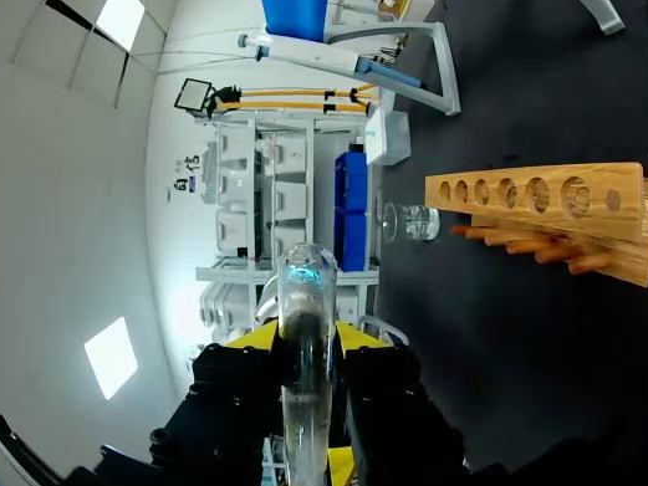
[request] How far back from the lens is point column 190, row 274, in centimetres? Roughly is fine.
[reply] ~239 centimetres
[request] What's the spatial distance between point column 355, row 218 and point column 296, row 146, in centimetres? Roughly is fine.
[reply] ~64 centimetres
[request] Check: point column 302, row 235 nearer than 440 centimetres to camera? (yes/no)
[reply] yes
